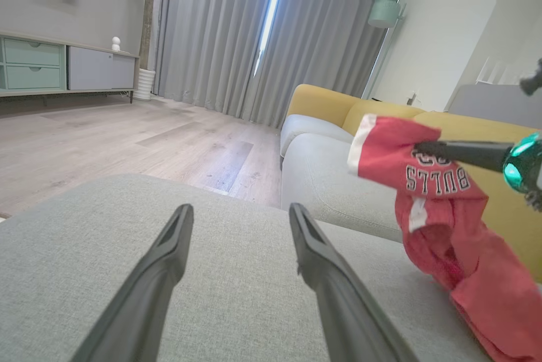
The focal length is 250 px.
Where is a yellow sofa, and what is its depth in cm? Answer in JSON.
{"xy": [319, 103], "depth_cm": 261.6}
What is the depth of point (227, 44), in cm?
330.5
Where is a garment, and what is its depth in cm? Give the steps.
Pixel: (440, 201)
Edges: (417, 267), (485, 223)
Apparent size = √((485 − 417)² + (267 − 223)²) = 81 px
Actual size ≈ 8.6 cm
Distance = focal length × actual size ÷ apparent size = 250 × 8.6 ÷ 81 = 26.5 cm
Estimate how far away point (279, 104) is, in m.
3.486
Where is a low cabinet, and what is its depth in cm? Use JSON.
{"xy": [33, 66], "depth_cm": 152.1}
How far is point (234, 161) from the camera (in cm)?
180.2
